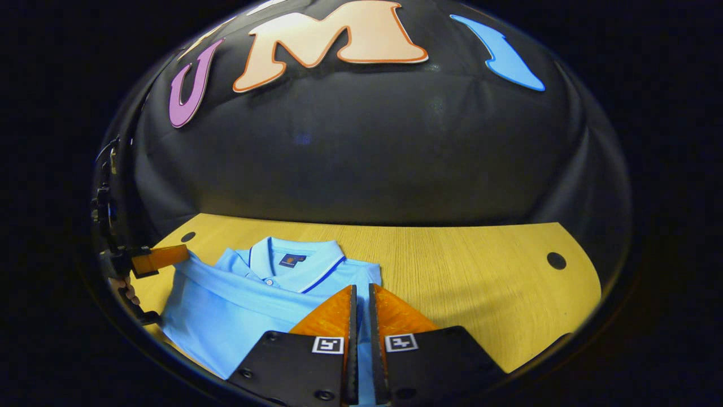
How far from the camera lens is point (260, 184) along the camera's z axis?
337 millimetres

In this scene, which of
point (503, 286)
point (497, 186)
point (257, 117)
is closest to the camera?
point (503, 286)

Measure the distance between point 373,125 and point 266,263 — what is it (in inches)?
12.39

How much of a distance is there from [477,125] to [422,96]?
0.112 meters

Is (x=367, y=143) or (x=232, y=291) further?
(x=367, y=143)

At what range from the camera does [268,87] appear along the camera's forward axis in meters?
0.225

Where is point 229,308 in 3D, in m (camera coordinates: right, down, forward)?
(-0.181, 0.156, 0.158)

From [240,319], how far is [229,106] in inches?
16.75

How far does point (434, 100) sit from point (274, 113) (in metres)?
0.279

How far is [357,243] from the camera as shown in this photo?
32.4cm

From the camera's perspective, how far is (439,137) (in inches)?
10.37

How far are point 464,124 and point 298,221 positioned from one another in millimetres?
406

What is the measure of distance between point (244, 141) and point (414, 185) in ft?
1.134

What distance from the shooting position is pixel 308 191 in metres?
0.343

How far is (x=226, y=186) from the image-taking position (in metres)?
0.339

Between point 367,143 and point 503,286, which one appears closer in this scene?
point 503,286

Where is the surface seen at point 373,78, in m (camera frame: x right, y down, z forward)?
(0.018, -0.239, 0.221)

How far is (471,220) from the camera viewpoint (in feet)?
1.129

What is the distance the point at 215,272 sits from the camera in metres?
0.204

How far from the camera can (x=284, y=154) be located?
0.988ft

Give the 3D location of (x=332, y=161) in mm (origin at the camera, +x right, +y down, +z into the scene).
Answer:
(-51, -92, 305)

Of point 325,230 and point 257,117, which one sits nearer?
point 257,117

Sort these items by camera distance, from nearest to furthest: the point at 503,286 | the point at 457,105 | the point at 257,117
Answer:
the point at 503,286 < the point at 457,105 < the point at 257,117
